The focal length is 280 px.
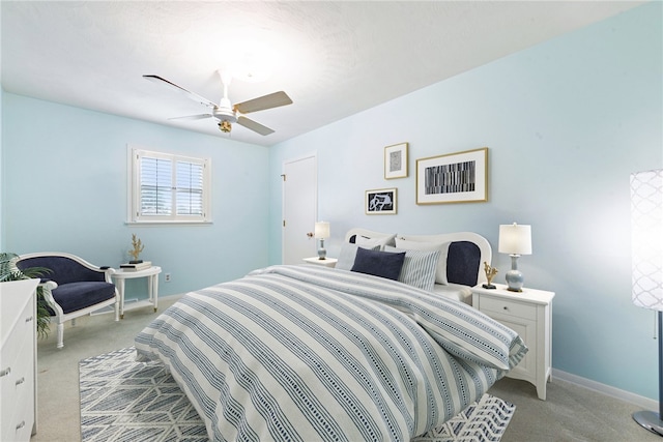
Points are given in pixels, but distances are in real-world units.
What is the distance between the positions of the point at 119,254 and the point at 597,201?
17.1 ft

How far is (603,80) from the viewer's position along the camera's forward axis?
2.05 metres

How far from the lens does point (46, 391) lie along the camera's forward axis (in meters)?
1.99

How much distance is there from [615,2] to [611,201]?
52.3 inches

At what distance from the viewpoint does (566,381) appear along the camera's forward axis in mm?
2182

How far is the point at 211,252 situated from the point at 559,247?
4550 millimetres

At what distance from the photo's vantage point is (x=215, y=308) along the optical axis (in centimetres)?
174

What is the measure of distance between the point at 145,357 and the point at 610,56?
404 cm

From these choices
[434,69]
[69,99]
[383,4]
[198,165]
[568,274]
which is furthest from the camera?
[198,165]

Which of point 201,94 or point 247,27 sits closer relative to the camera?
point 247,27

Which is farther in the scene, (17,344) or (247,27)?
(247,27)

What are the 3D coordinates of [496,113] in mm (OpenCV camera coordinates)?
(1510, -984, 2570)

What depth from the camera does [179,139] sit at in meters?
4.32

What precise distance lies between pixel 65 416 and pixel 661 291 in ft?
11.8

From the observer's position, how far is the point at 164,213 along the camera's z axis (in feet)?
13.7

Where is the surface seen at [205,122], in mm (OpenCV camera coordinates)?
(-1812, -1417, 4051)

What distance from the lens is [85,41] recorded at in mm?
2211

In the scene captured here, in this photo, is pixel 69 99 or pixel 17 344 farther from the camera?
pixel 69 99

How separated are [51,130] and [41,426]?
10.8 ft

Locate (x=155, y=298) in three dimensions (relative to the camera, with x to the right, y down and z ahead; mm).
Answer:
(-2285, 1011, 3660)

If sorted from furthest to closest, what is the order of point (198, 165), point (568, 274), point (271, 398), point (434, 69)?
point (198, 165) → point (434, 69) → point (568, 274) → point (271, 398)

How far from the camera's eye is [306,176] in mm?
4598

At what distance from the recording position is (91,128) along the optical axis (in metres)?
3.61
